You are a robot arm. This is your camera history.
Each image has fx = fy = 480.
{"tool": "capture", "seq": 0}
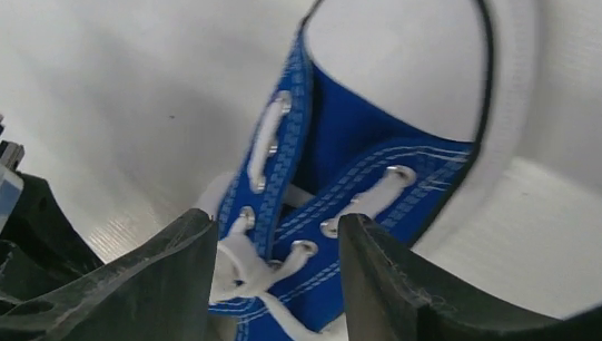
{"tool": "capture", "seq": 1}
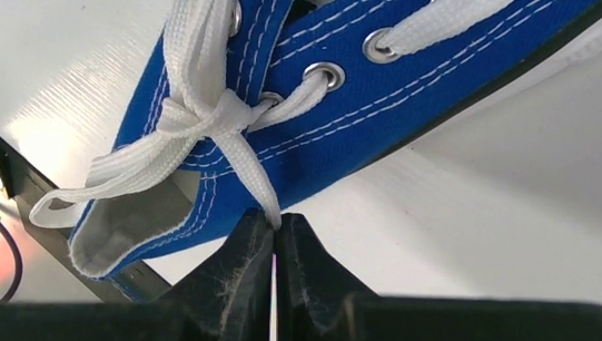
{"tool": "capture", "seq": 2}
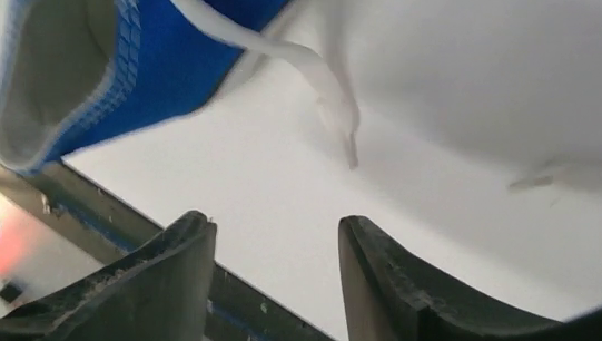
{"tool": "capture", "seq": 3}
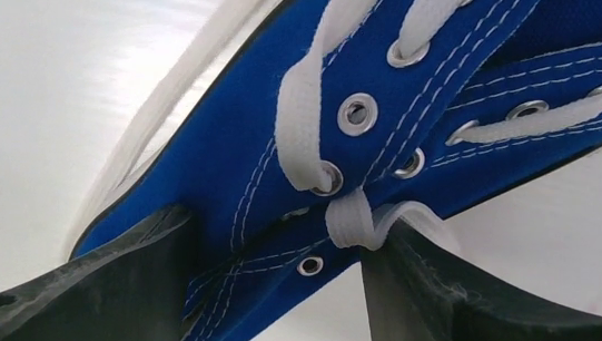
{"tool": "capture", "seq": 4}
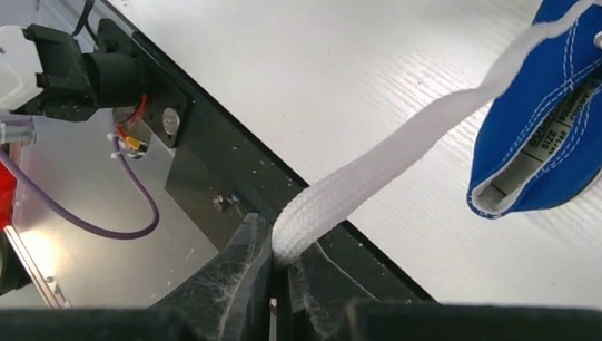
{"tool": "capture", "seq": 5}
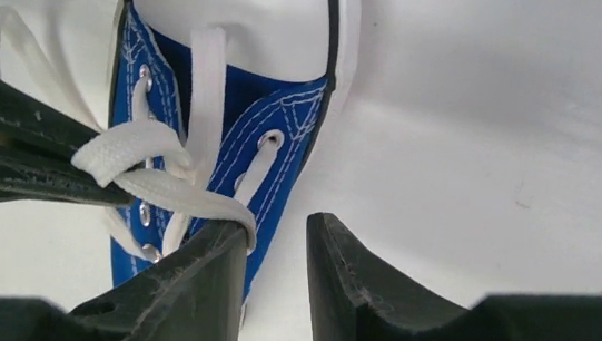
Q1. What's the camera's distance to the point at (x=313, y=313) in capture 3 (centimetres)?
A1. Approximately 19.3 centimeters.

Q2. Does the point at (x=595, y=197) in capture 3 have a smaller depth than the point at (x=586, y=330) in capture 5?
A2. Nope.

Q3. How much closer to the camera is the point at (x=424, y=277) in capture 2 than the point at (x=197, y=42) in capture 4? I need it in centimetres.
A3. 39.6 centimeters.

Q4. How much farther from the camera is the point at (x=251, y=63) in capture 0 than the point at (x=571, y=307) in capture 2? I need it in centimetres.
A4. 5.1 centimeters.

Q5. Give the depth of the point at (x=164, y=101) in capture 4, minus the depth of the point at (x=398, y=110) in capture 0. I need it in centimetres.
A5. 37.3 centimeters.

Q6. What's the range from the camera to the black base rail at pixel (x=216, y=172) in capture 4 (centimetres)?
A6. Approximately 49.6 centimeters.

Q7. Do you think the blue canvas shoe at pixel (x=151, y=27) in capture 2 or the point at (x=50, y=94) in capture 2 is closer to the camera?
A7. The blue canvas shoe at pixel (x=151, y=27) in capture 2.

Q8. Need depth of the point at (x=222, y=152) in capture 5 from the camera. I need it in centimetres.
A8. Approximately 16.0 centimeters.

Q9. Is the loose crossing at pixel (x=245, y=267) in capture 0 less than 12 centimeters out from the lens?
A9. Nope.

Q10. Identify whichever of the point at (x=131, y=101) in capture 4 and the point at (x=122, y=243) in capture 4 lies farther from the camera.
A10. The point at (x=122, y=243) in capture 4.

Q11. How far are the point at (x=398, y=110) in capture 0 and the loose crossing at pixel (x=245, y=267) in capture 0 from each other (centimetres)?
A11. Approximately 8.7 centimeters.

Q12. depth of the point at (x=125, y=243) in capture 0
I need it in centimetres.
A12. Approximately 36.8 centimeters.

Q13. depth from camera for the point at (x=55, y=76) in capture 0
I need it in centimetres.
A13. Approximately 34.4 centimeters.

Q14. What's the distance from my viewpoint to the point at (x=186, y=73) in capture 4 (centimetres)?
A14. Approximately 51.7 centimeters.

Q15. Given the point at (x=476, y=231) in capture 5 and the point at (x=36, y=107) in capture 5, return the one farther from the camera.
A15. The point at (x=476, y=231) in capture 5.

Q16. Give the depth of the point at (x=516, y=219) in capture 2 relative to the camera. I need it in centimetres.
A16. Approximately 17.0 centimeters.

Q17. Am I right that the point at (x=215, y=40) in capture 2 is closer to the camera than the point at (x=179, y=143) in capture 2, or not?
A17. Yep.

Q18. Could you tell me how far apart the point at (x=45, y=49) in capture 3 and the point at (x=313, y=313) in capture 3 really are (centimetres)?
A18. Approximately 13.9 centimeters.

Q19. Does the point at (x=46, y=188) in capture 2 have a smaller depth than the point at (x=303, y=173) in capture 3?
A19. Nope.

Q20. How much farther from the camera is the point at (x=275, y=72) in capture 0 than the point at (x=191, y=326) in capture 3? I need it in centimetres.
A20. 9.5 centimeters.

